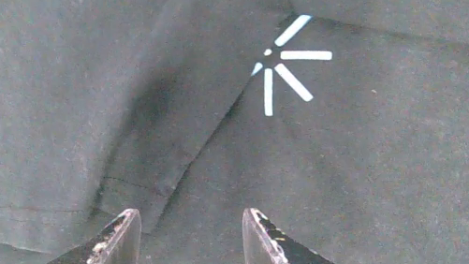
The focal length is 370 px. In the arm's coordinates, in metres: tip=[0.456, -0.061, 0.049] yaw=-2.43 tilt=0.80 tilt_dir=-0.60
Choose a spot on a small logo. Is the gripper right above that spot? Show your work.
Small logo: pixel (300, 22)
Spot straight below the gripper: (201, 199)
Error right in the image ≈ 0.044 m
Error up in the image ≈ 0.078 m
Image right, in the arm's axes = (cos(yaw), sin(yaw)) = (cos(-2.43), sin(-2.43)) = (-0.757, -0.653)
Image up, in the arm's axes = (-sin(yaw), cos(yaw)) = (0.653, -0.757)
Move = error right * image right + error up * image up = 0.044 * (-0.757, -0.653) + 0.078 * (0.653, -0.757) = (0.018, -0.088) m
Goal = tip + move = (0.456, -0.061) + (0.018, -0.088) = (0.474, -0.149) m
Distance to move = sqrt(0.018^2 + (-0.088)^2) = 0.090 m
Lined up (within 0.02 m)? 0.090 >= 0.02, so no
